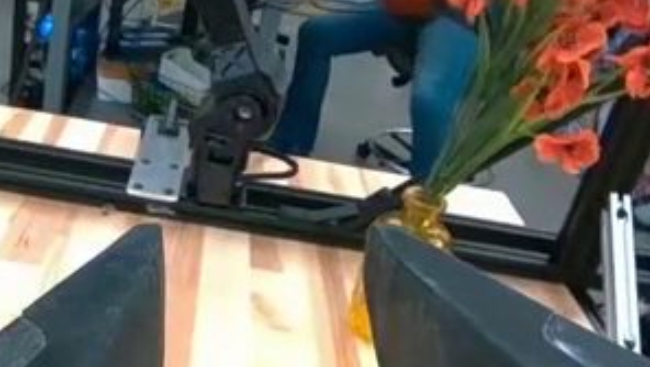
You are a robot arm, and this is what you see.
pixel (104, 271) camera depth (feet) ... 0.3
pixel (380, 141) camera depth (feet) ... 10.1
pixel (64, 97) camera depth (feet) ... 6.7
pixel (23, 40) camera depth (feet) ... 8.0
